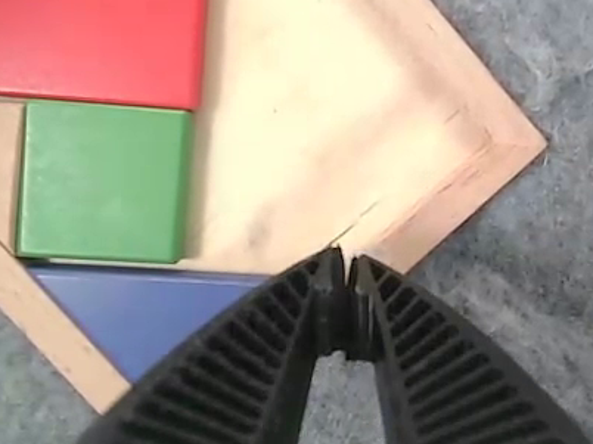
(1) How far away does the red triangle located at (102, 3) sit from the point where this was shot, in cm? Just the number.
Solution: 15.8
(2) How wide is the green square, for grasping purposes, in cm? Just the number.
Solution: 3.8
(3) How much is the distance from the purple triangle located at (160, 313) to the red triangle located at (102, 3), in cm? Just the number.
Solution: 7.4
